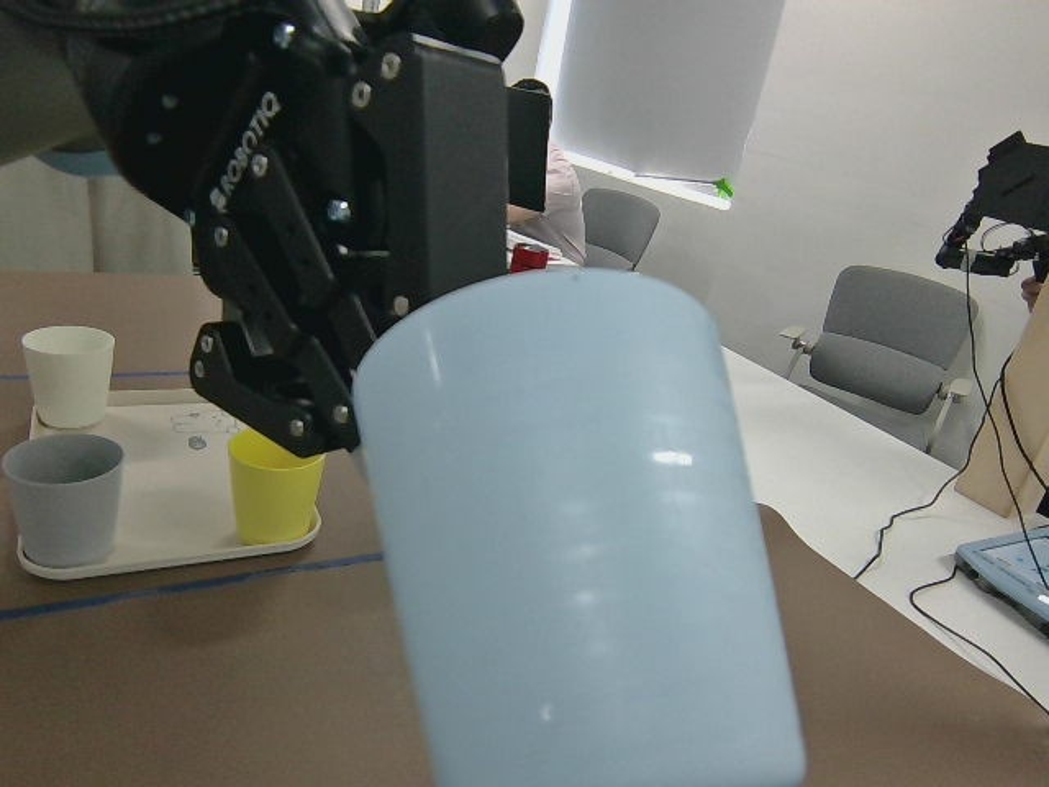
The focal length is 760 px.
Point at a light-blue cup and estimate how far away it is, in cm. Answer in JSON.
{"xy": [584, 594], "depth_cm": 12.3}
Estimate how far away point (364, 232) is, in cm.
19.5
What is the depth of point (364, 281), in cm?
19.3
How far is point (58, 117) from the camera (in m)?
0.30
